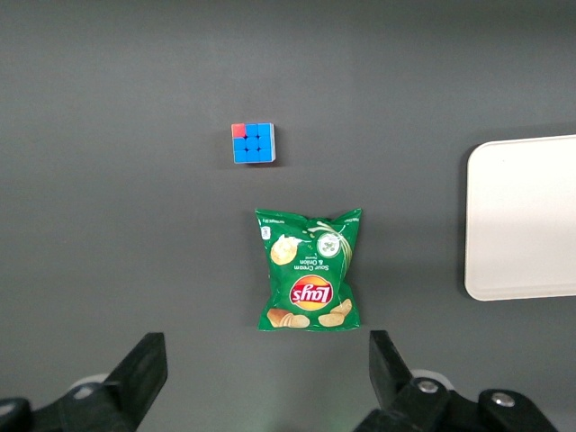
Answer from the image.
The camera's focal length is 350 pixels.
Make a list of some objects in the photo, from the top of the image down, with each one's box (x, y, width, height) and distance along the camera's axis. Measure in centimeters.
- rubik's cube: [231, 123, 44, 41]; 49.5 cm
- white tray: [464, 135, 112, 166]; 56.9 cm
- green chip bag: [256, 209, 106, 122]; 53.2 cm

